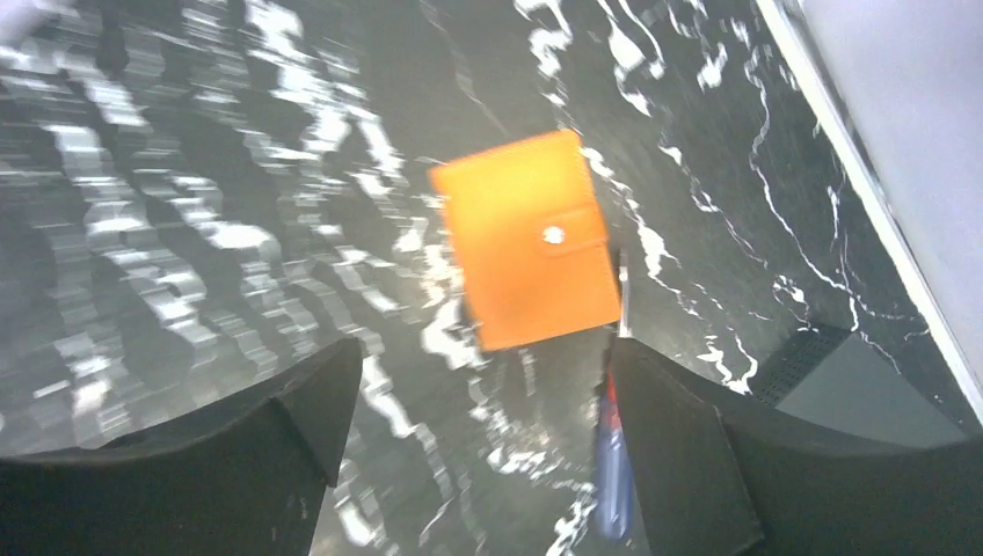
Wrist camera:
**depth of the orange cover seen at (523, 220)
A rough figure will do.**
Its depth is about 27 cm.

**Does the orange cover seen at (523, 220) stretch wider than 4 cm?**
Yes.

